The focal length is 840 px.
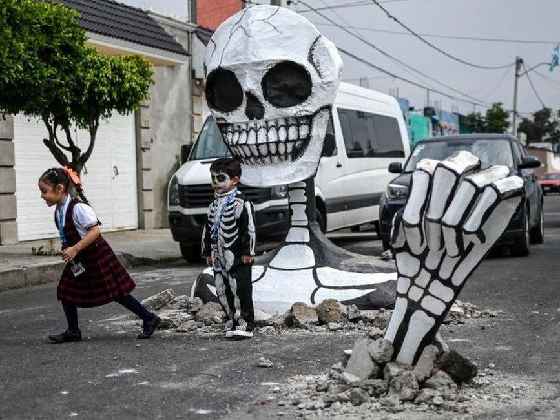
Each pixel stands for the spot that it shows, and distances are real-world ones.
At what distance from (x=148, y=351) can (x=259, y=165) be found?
1856 millimetres

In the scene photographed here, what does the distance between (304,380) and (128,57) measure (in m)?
8.52

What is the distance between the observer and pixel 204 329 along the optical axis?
6.56 meters

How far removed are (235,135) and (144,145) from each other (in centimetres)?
1108

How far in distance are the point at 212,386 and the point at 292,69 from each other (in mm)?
2983

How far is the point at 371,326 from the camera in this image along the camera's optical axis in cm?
636

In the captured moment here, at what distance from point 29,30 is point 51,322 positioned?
3901mm

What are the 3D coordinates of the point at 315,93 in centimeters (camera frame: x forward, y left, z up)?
(676, -28, 93)

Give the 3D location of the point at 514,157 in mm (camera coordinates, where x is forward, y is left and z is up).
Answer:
(11514, -3203, 719)

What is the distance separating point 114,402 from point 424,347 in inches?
65.1

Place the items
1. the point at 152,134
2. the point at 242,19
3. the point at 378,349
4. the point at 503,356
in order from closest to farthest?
the point at 378,349
the point at 503,356
the point at 242,19
the point at 152,134

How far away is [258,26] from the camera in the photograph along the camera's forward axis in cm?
684

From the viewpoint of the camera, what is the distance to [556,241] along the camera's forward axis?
13.5 m

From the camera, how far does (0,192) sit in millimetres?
13685

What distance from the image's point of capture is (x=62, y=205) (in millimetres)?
6169

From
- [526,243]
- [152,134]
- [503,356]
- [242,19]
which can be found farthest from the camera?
[152,134]

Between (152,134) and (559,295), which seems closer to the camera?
(559,295)

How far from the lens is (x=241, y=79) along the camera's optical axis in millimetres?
6843

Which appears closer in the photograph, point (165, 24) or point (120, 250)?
point (120, 250)

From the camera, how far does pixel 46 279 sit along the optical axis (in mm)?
10602

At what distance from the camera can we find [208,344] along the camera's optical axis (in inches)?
235

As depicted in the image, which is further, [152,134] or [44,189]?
[152,134]

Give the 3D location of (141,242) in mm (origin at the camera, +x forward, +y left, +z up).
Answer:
(14645, 2404, -565)
